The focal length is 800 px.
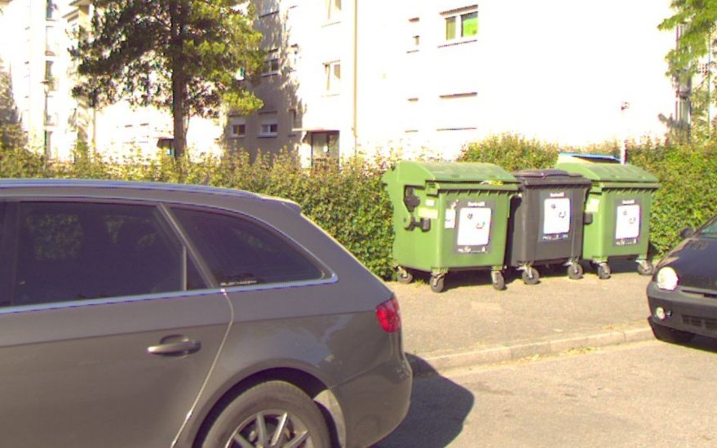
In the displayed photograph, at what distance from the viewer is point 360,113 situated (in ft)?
97.5

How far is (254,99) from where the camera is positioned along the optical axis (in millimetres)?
29852

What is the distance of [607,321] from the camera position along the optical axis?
7.88m

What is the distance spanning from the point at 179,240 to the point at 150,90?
1173 inches

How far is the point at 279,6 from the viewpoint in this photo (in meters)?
34.4

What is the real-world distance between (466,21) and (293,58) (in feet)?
33.4

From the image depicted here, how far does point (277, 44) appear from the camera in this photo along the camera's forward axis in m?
34.5

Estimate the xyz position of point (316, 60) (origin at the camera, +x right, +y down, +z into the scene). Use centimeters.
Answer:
(-170, -619, 3137)

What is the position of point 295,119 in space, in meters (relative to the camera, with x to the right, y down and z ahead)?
(-2.69, -4.21, 33.54)

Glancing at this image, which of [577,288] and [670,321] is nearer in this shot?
[670,321]

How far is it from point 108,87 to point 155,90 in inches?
128

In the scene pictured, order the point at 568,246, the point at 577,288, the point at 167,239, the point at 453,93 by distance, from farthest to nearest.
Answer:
the point at 453,93 → the point at 568,246 → the point at 577,288 → the point at 167,239

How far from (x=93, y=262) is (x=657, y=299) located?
5.16 meters

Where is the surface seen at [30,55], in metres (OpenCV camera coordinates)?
(-25.61, -12.54, 59.33)

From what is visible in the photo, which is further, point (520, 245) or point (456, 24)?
point (456, 24)

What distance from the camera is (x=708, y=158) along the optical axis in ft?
45.1

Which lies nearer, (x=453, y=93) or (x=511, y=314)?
(x=511, y=314)

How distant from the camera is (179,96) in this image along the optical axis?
31.5 metres

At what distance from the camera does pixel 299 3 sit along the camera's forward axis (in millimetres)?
33106

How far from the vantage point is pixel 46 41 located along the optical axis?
2368 inches

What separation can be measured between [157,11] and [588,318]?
80.1 feet

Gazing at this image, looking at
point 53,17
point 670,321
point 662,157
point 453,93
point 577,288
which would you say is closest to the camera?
point 670,321

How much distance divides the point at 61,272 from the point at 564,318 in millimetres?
5063
